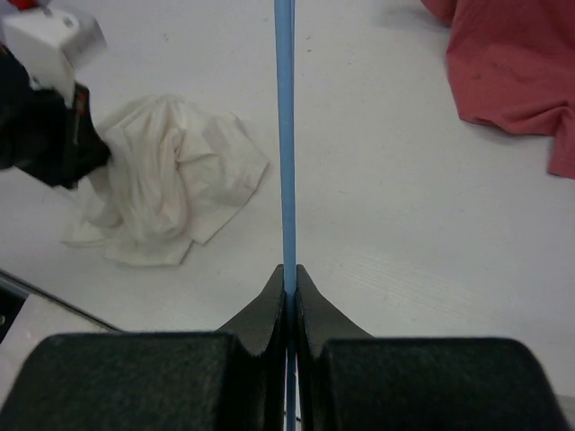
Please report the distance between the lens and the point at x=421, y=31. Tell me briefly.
The depth of the point at x=421, y=31 is 21.4 inches.

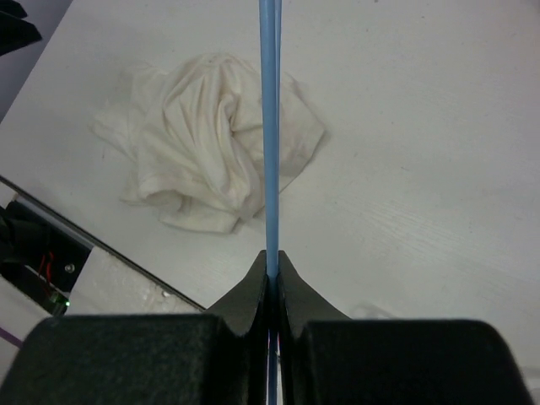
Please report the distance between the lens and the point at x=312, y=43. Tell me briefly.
The depth of the point at x=312, y=43 is 19.0 inches.

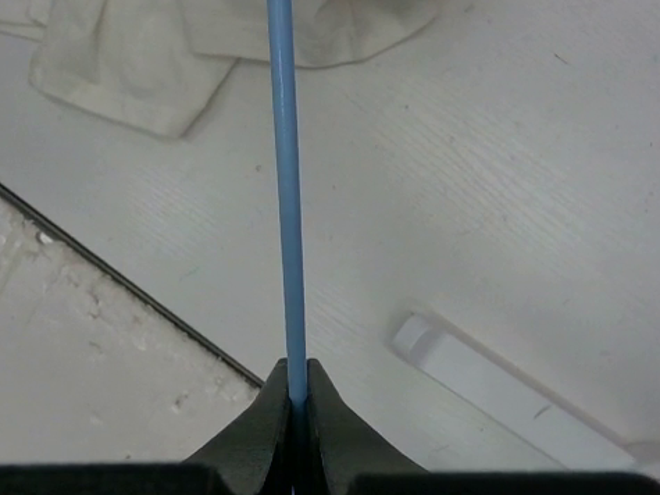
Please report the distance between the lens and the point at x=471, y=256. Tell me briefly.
The depth of the point at x=471, y=256 is 13.8 inches.

